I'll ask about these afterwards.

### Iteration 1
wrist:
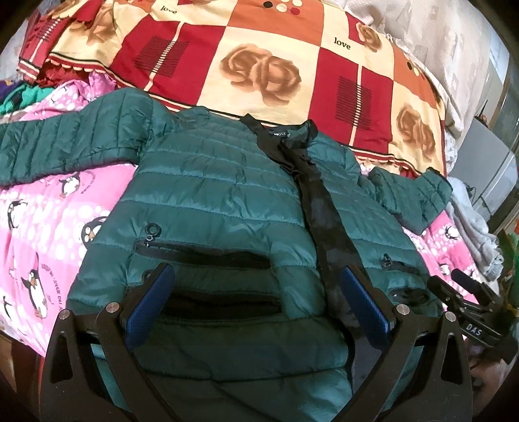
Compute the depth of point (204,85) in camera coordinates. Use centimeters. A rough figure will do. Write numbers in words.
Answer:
Forty centimetres
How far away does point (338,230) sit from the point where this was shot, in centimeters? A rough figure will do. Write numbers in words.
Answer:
Twenty-two centimetres

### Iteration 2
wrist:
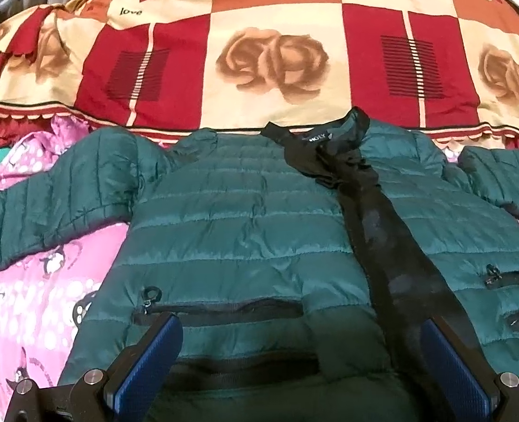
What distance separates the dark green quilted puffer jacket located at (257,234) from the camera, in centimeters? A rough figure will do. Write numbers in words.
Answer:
Twenty-two centimetres
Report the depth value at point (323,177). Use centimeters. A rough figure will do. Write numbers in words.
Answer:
Thirty-one centimetres
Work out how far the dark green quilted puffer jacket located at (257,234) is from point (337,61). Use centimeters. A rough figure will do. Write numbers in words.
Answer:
Forty-one centimetres

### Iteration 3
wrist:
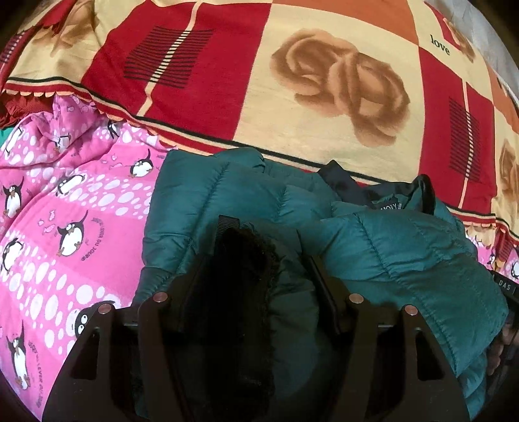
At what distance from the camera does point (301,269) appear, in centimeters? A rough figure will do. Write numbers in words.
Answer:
Ten centimetres
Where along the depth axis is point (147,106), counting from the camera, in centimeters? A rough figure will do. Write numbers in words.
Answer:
Twenty-two centimetres
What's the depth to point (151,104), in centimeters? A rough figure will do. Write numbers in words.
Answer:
Twenty-two centimetres
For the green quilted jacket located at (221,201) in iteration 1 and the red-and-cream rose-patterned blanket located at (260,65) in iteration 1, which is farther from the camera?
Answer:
The red-and-cream rose-patterned blanket
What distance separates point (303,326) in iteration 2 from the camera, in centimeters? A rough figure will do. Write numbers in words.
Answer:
Fifteen centimetres

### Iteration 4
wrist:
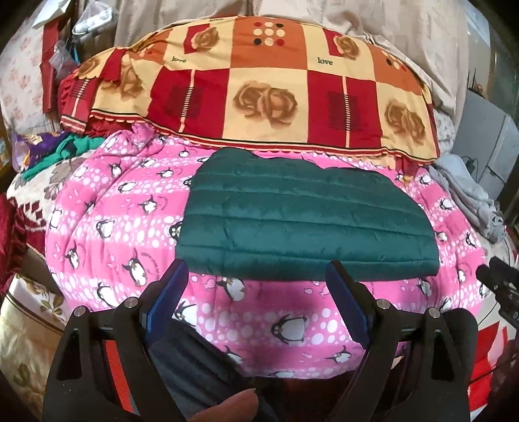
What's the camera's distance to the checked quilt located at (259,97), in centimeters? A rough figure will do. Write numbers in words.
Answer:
Fifty-seven centimetres
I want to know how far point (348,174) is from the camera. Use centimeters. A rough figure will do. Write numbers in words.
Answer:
Thirty-six centimetres
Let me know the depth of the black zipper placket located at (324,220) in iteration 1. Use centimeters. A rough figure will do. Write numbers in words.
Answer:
Twenty-three centimetres
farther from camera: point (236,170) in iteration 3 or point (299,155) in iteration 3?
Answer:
Point (299,155) in iteration 3
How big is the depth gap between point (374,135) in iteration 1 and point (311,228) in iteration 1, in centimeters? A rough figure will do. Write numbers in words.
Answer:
Twenty-seven centimetres
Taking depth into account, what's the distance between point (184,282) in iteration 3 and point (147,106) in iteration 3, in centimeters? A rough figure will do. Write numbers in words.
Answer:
Twenty-six centimetres
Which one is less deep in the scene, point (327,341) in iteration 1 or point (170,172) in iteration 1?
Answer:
Point (327,341) in iteration 1
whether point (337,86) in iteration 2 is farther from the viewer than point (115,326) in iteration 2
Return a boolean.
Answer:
True
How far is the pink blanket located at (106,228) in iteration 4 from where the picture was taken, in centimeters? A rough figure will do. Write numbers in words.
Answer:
Thirty-two centimetres
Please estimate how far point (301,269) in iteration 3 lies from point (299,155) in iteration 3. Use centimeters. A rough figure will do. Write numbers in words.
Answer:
Eighteen centimetres
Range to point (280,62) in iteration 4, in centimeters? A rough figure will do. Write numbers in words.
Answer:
Fifty-three centimetres
